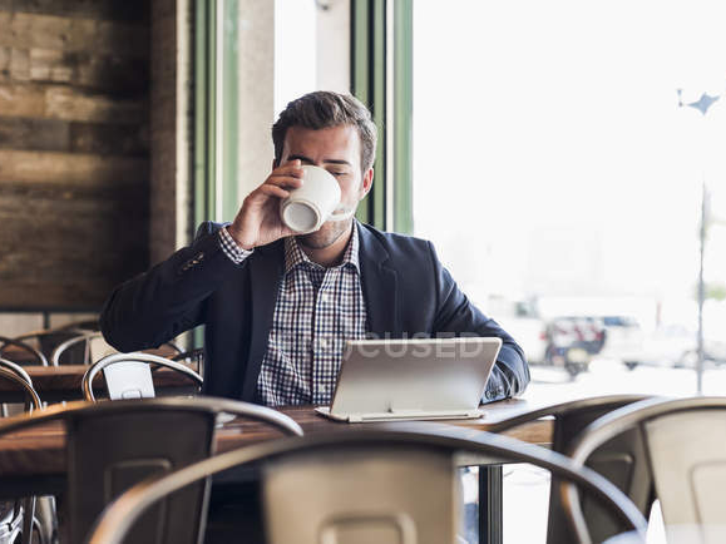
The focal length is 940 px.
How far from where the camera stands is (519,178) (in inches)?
104

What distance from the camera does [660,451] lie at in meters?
1.20

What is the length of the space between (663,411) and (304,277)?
1.23 metres

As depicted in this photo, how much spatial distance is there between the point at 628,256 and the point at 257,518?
110 centimetres

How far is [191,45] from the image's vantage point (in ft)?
18.9

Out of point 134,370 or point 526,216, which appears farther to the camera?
point 526,216

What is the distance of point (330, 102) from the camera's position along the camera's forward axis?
7.43ft

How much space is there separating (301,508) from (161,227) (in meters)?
5.33

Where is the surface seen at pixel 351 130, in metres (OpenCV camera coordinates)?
(-0.03, -0.34, 2.25)

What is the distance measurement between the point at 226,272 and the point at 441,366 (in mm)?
624

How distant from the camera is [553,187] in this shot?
8.22 feet

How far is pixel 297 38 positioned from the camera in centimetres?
447

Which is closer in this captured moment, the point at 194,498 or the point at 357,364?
the point at 194,498

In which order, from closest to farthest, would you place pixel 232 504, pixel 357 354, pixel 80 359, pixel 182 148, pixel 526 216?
pixel 357 354 < pixel 232 504 < pixel 526 216 < pixel 80 359 < pixel 182 148

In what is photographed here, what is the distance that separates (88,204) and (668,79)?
4.85 metres

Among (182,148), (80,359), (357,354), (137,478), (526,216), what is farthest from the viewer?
(182,148)

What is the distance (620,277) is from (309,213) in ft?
2.77

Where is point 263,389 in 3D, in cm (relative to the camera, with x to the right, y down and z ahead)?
(-23, 27, 218)

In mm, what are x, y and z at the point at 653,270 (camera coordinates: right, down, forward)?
(703, -5, 2249)

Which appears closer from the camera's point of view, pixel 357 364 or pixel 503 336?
pixel 357 364

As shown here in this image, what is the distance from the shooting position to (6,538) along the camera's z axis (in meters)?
2.40

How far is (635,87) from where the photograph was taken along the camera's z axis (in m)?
2.33

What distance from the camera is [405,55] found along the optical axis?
12.4 ft
